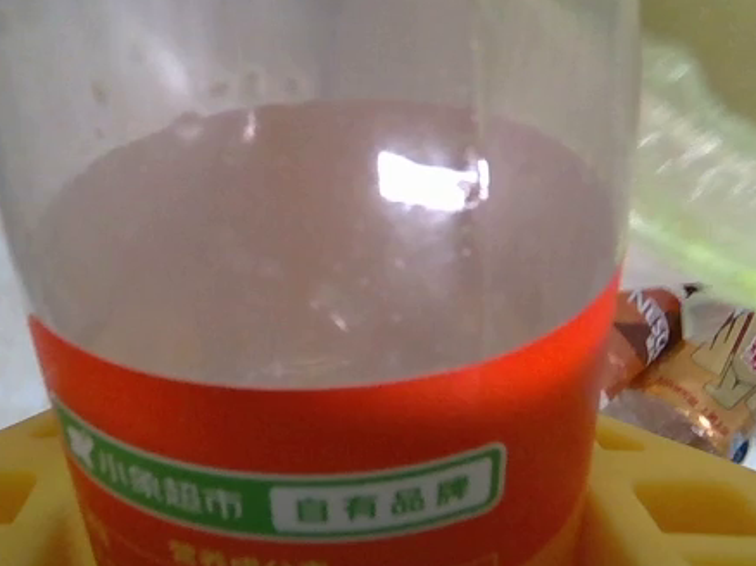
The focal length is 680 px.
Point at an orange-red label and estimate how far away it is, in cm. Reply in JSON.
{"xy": [437, 485], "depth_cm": 5.4}
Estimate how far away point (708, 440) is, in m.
0.37
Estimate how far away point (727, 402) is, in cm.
37.2
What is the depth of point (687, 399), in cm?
37.4
